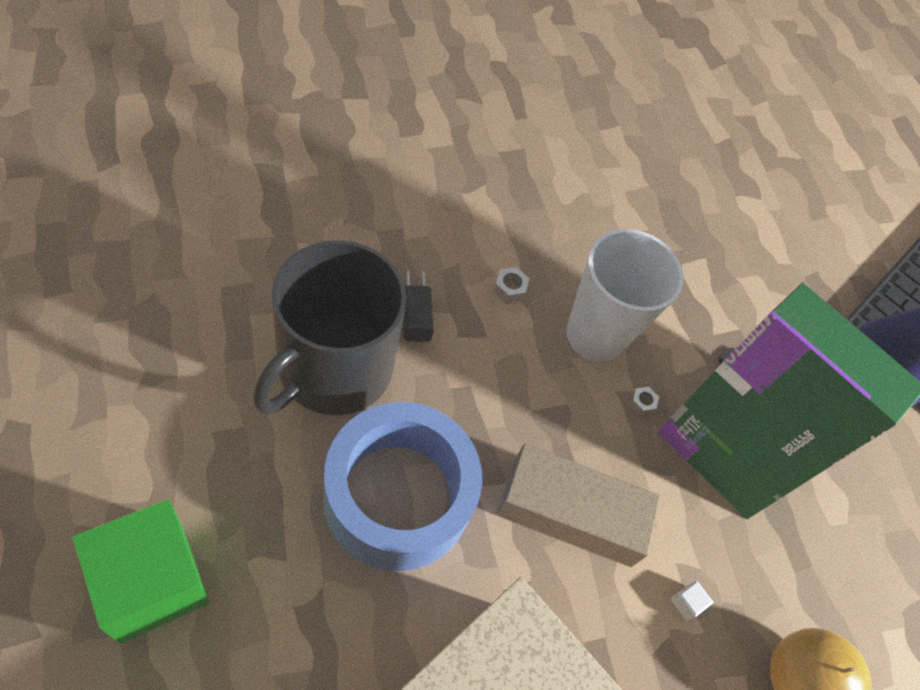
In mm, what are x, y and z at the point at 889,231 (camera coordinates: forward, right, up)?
(779, 419, 110)

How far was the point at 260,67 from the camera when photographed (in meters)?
0.75

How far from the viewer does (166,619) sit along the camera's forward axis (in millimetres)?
498

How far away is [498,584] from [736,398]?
0.675 ft

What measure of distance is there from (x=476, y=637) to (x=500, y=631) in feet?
0.05

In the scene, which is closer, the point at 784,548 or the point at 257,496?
the point at 257,496

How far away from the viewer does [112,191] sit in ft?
2.16

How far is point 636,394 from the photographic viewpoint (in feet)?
2.07

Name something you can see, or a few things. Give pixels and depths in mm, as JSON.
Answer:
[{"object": "cup", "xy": [630, 280], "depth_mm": 636}]

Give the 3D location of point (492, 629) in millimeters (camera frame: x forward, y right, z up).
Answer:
(456, 19, -162)

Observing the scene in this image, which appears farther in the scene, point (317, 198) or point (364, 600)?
point (317, 198)

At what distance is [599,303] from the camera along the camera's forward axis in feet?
1.90

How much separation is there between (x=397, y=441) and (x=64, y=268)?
11.54 inches

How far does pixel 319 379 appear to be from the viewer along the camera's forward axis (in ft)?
1.79

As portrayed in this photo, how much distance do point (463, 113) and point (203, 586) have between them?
1.589 feet

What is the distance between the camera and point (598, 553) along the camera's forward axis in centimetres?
57.1

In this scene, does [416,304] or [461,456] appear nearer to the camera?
[461,456]

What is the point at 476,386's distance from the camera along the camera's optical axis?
2.048 feet
